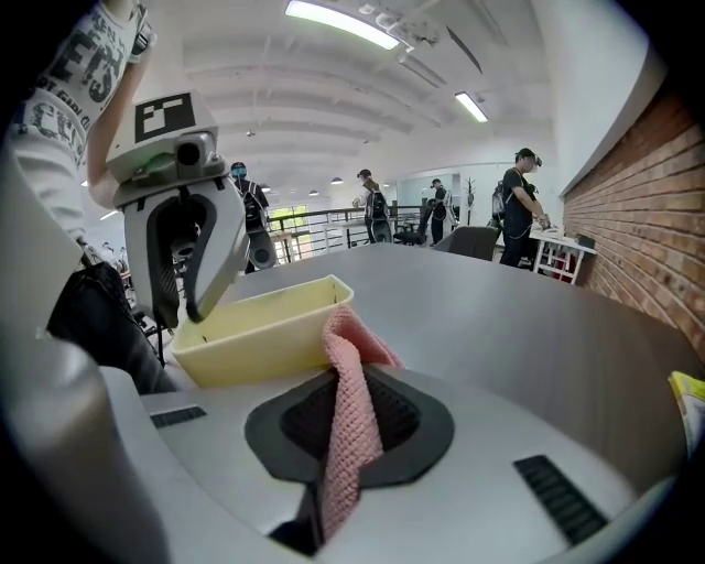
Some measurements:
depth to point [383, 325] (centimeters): 24.2
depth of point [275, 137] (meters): 3.338
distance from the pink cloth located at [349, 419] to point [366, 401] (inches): 0.5
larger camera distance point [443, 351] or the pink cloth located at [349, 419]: point [443, 351]
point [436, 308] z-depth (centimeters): 26.6
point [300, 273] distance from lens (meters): 0.517
